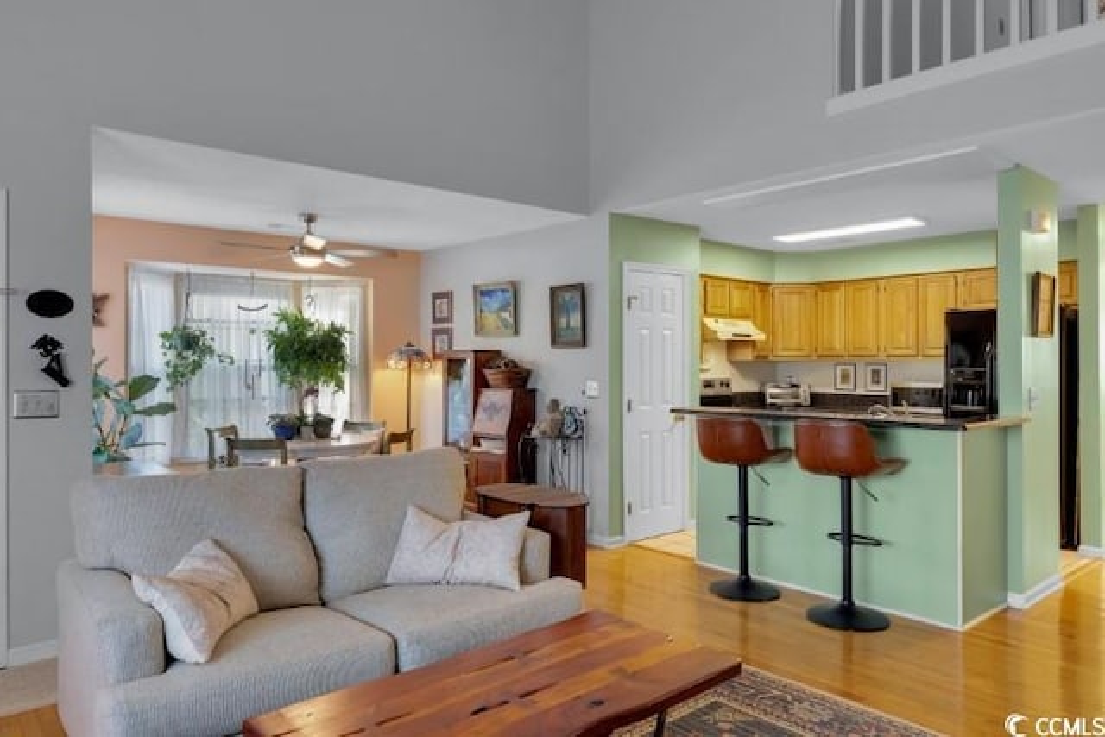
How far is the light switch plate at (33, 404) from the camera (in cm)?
350.2
